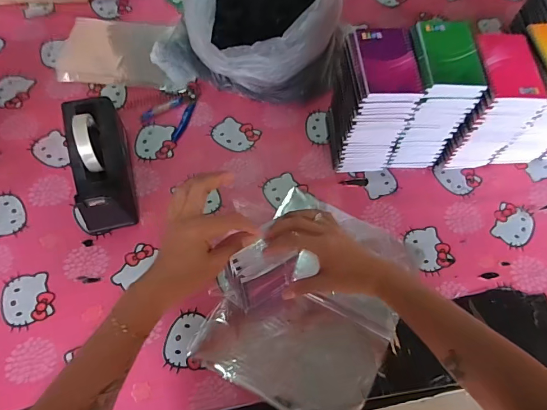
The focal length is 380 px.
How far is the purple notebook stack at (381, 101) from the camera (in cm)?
62.9
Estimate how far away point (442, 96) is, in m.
0.60
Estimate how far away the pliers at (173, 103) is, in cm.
72.7
